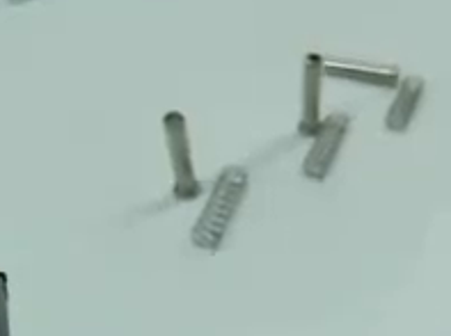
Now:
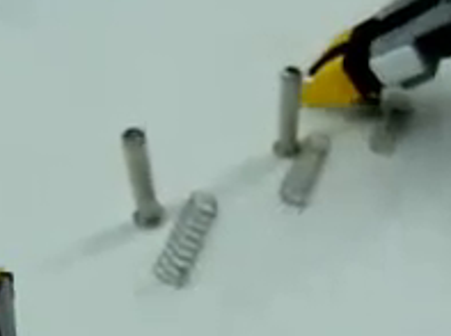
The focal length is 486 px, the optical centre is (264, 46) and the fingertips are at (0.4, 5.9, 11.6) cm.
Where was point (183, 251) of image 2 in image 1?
[216, 219]
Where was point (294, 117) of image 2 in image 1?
[316, 99]
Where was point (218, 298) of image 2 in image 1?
[249, 266]
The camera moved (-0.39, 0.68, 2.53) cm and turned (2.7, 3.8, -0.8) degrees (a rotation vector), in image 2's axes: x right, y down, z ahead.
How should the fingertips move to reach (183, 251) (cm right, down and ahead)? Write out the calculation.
In image 1: (216, 219)
Lens distortion: too large to triangulate
Depth ≈ 22.2 cm
Right of the camera ≈ -4.0 cm
Down from the camera ≈ 10.1 cm
Offset = (right, down, depth) - fingertips = (-4.0, 10.1, 22.2) - (0.4, 5.9, 11.6) = (-4.4, 4.2, 10.6) cm
If I closed now, would that point be between the fingertips? no
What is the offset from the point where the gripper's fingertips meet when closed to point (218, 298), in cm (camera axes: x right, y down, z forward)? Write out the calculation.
In image 1: (249, 266)
Lens distortion: too large to triangulate
Depth ≈ 20.2 cm
Right of the camera ≈ -2.1 cm
Down from the camera ≈ 11.7 cm
Offset = (right, down, depth) - fingertips = (-2.1, 11.7, 20.2) - (0.4, 5.9, 11.6) = (-2.5, 5.8, 8.6) cm
If I closed now, would that point be between the fingertips? no
